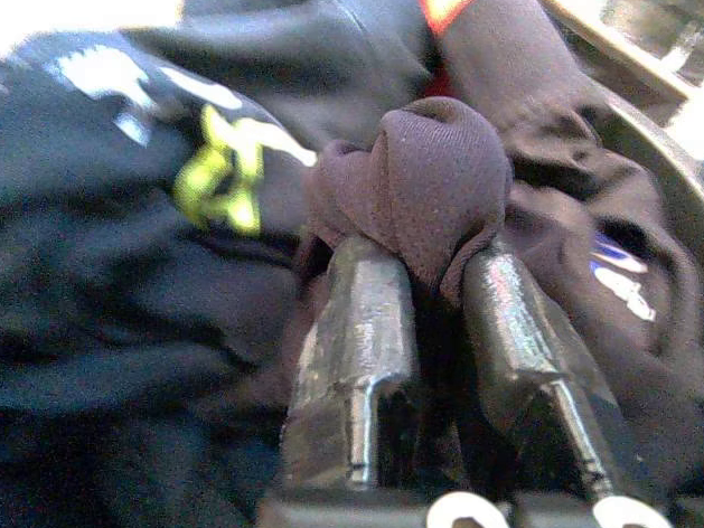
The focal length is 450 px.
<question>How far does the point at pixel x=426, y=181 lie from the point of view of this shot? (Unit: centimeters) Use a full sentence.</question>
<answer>The point at pixel x=426, y=181 has a depth from the camera of 7cm.</answer>
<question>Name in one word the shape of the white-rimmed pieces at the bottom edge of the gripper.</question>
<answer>Round</answer>
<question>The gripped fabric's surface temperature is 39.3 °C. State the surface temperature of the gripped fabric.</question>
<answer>39.3 °C</answer>
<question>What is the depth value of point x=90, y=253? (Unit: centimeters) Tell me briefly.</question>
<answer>The distance between the lens and point x=90, y=253 is 12cm.</answer>
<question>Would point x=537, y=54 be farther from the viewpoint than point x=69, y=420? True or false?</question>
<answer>true</answer>
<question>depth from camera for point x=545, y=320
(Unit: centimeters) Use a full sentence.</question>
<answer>Seen from the camera, point x=545, y=320 lies at a depth of 6cm.</answer>
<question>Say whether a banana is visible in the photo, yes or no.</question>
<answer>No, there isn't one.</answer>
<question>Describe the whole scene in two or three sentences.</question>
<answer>A two-fingered gripper is pinching a bunched-up fold of dark brownish fabric. More dark cloth lies around it, including a navy or black piece on the left with blurry white and yellow-green markings. Bright light washes out parts of the upper corners.</answer>
